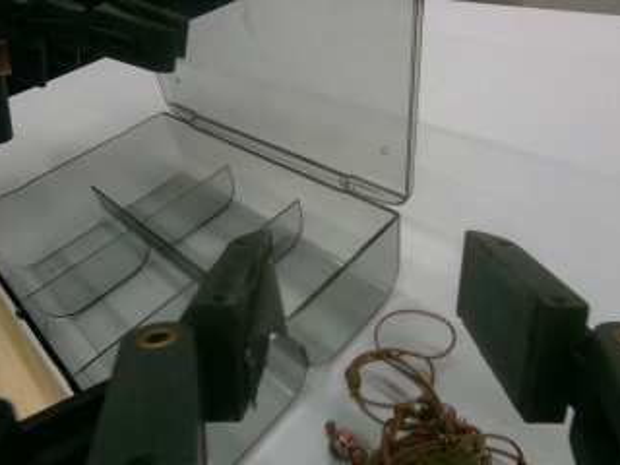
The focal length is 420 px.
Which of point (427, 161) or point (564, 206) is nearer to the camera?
point (564, 206)

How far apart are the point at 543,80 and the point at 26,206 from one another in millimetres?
353

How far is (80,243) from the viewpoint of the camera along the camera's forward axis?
10.08 inches

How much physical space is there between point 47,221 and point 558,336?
25.8 cm

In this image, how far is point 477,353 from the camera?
16.5 centimetres

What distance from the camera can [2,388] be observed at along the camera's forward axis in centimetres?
21.7

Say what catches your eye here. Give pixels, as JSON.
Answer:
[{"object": "corded necklace", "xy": [407, 407]}]

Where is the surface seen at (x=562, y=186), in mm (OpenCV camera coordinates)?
(139, -25, 225)

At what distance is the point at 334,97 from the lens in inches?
6.81

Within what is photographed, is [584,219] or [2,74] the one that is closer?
[584,219]

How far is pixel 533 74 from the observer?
31.8cm

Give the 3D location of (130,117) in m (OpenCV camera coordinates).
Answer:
(-0.157, -0.101, 0.376)

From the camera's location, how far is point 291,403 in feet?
0.530

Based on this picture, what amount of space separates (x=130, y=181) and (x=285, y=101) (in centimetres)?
12.8

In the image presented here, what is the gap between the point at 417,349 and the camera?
170 mm

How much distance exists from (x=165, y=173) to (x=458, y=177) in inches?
7.38

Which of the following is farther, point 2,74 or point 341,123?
point 2,74

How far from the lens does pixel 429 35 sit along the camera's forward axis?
0.401m
